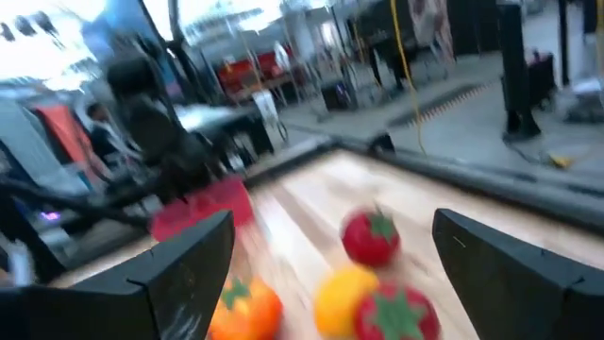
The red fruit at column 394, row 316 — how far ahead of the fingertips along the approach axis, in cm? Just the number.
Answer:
7.1
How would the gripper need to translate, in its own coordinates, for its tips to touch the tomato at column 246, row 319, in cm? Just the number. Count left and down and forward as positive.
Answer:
+6.6, +17.5, +12.4
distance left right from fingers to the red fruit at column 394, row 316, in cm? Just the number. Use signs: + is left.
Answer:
-5.3
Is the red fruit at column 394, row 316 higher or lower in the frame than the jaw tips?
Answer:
lower
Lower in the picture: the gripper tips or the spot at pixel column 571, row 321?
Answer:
the spot at pixel column 571, row 321
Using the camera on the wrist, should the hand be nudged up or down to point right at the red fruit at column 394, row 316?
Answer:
down
